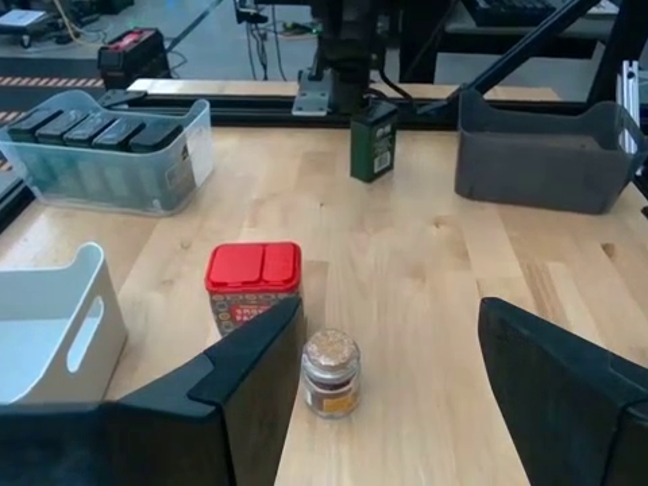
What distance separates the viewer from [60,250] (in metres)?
0.451

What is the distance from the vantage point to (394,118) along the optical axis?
51.3 cm

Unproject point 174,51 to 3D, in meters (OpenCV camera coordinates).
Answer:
(-1.141, -1.468, 3.423)

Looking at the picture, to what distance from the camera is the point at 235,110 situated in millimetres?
669

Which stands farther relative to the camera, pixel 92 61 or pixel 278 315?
pixel 92 61

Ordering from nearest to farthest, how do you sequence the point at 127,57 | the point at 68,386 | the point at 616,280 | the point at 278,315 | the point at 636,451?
the point at 636,451
the point at 278,315
the point at 68,386
the point at 616,280
the point at 127,57

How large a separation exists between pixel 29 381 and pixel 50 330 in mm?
47

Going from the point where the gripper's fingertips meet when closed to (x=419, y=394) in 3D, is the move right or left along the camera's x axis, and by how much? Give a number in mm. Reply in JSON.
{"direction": "right", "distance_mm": 54}

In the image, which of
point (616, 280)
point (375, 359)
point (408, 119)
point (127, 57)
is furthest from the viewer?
point (127, 57)

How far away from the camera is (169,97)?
2.252 feet

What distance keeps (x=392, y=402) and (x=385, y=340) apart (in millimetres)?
55

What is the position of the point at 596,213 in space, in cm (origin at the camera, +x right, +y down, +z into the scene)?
(30.6, -3.3, 47.3)

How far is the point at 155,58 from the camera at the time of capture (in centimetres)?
246.7

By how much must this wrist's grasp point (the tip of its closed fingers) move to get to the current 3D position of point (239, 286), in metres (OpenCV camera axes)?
(-0.073, 0.009, 0.189)

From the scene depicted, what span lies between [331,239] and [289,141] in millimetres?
223

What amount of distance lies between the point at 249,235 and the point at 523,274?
0.908 ft

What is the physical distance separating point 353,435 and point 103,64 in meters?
2.439

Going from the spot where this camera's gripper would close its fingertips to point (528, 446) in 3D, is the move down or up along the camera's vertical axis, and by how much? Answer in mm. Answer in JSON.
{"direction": "down", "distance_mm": 18}

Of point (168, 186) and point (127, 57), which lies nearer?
point (168, 186)

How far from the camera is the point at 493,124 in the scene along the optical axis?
0.569m

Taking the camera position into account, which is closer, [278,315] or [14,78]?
[278,315]

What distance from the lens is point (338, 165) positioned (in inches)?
22.28

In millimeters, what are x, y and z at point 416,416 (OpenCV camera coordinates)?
(65, 123, 304)

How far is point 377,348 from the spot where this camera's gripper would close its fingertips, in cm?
25.1

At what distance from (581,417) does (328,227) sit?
1.344 feet

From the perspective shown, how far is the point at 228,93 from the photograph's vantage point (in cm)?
71.6

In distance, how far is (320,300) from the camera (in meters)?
0.391
